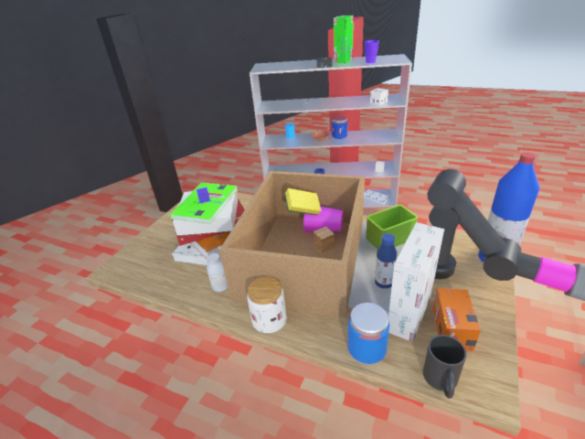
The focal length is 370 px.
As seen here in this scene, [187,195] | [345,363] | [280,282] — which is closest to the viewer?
[345,363]

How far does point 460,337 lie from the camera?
0.773 m

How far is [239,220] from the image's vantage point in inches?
37.88

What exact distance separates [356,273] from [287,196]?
0.296 metres

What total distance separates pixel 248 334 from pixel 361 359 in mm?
269

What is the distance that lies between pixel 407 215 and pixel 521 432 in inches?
37.21

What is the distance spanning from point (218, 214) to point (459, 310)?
2.169 feet

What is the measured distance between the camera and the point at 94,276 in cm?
108.1

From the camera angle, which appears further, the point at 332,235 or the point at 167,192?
the point at 167,192

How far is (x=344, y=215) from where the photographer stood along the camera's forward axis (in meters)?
1.192

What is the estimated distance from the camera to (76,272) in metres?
2.251

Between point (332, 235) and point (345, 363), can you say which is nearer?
point (345, 363)

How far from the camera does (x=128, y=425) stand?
1.458 metres

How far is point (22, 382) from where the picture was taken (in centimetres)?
165.0

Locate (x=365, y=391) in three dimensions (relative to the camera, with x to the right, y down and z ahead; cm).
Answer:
(29.6, 70.1, 150.2)

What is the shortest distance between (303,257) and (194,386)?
107.5 centimetres

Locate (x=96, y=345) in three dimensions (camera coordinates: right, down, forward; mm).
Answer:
(-950, 609, 1790)

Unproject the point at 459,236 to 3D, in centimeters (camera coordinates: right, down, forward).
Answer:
(50.3, 5.1, 111.3)

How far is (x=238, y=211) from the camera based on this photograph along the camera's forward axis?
115.2 centimetres

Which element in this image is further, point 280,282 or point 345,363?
point 280,282

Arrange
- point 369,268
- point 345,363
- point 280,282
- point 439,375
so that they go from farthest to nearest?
point 369,268 > point 280,282 > point 345,363 > point 439,375

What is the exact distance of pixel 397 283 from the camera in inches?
29.65

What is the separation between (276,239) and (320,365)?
446 millimetres
